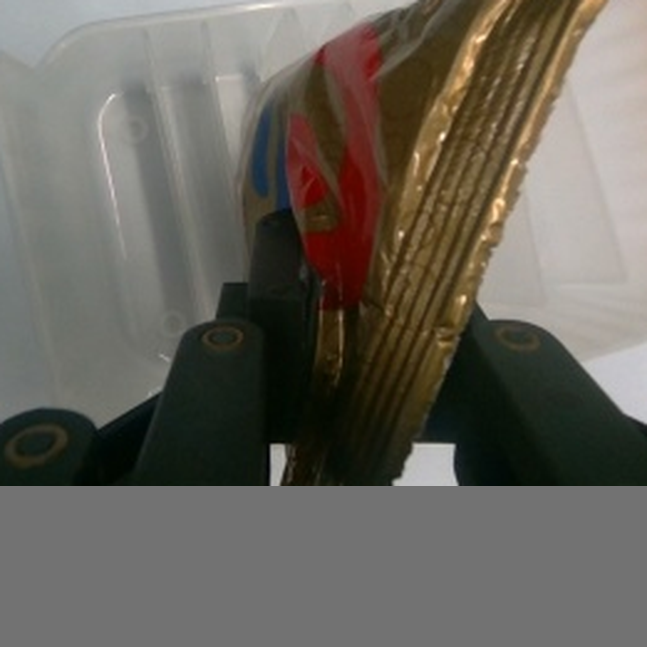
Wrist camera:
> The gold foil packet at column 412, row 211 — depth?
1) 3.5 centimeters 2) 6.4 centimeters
2
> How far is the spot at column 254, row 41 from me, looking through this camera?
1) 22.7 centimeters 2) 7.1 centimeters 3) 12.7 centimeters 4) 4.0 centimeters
1
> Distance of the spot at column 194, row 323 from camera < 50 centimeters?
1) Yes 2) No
1
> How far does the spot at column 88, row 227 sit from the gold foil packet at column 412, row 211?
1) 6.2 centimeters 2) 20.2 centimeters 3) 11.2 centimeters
2
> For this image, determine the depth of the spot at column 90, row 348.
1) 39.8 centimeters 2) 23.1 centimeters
2
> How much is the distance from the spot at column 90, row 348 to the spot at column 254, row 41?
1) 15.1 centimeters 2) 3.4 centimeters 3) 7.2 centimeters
1
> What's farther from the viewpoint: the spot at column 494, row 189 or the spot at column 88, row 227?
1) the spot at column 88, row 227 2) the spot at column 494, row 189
1
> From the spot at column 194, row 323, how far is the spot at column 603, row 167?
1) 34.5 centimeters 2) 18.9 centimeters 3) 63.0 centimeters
2
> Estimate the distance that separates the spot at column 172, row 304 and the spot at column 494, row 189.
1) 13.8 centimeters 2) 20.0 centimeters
2
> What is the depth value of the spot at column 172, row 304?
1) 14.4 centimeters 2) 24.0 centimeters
2
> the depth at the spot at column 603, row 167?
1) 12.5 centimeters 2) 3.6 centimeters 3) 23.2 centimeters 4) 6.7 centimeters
3
